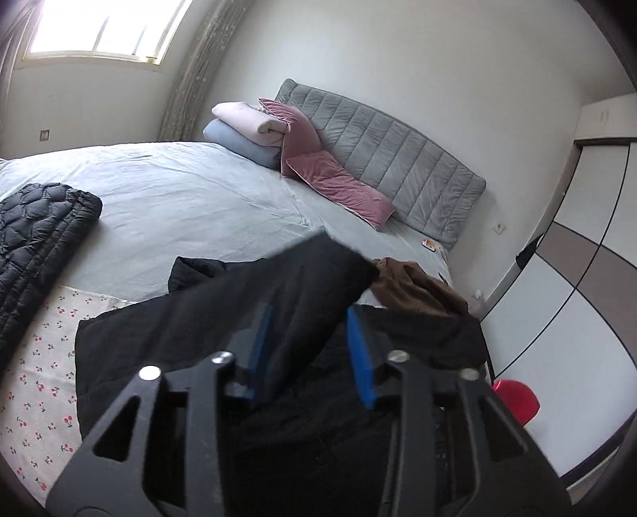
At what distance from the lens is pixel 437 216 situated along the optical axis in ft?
5.148

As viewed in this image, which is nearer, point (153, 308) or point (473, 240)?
point (153, 308)

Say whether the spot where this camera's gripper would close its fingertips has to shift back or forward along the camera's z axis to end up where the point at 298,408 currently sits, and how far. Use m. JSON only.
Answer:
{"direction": "forward", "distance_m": 0.178}

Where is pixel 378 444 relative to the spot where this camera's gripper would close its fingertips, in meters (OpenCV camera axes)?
(0.109, 0.267, 0.156)

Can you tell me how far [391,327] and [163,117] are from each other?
2.472 metres

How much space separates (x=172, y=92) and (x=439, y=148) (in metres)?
2.346

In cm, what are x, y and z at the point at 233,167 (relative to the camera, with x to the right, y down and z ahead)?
(-39.5, -44.1, 117.9)

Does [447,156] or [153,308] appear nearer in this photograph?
[153,308]

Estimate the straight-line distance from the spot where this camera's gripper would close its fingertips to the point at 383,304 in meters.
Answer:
0.584

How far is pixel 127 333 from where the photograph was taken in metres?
0.251

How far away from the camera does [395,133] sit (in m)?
1.558

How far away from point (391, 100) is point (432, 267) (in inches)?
49.35

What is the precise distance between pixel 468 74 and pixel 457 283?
171.7cm

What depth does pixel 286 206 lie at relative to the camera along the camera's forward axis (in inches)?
40.46

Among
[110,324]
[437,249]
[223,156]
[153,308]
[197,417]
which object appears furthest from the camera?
[437,249]

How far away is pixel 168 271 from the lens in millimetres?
439

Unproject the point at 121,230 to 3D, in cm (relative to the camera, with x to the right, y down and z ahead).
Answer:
(-44.6, -5.1, 45.6)

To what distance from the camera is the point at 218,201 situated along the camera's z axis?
0.799 metres

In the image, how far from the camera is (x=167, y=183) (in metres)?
0.733

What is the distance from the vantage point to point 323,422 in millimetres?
299

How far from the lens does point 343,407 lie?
0.335 metres

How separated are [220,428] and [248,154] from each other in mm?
1538

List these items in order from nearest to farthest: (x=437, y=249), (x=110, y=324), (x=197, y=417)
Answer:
(x=197, y=417)
(x=110, y=324)
(x=437, y=249)

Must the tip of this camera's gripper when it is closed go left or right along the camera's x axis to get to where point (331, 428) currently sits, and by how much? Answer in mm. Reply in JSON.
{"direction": "right", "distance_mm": 32}

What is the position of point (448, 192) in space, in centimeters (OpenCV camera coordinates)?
(99.6, -42.8, 152.7)

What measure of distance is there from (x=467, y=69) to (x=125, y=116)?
2807mm
